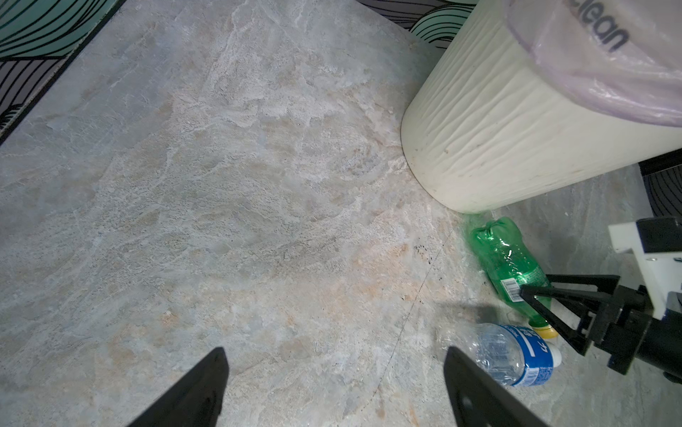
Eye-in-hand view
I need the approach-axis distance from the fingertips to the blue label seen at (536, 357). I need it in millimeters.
120 mm.
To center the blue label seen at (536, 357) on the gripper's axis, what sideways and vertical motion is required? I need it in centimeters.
Right by 24.0 cm / down by 17.5 cm.
